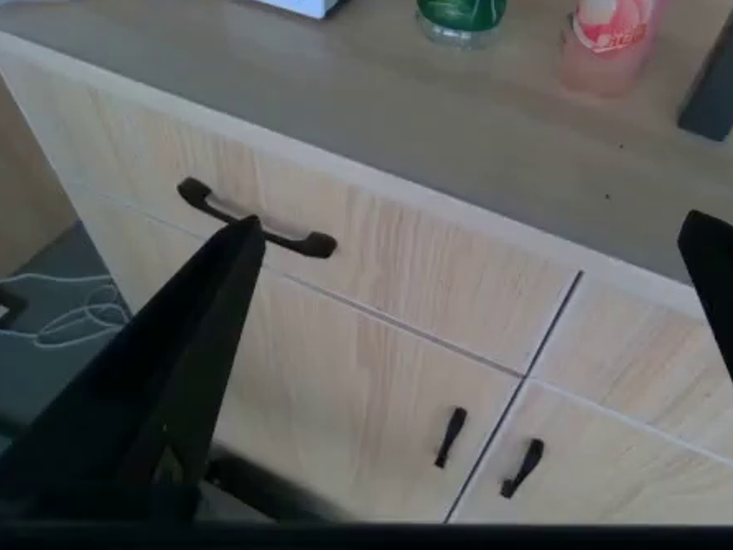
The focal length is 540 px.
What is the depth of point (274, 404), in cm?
66.4
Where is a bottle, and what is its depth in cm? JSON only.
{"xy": [608, 33], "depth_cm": 37.1}
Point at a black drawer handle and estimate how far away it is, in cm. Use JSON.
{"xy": [534, 452], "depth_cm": 46.3}
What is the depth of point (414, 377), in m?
0.45
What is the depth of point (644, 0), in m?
0.35
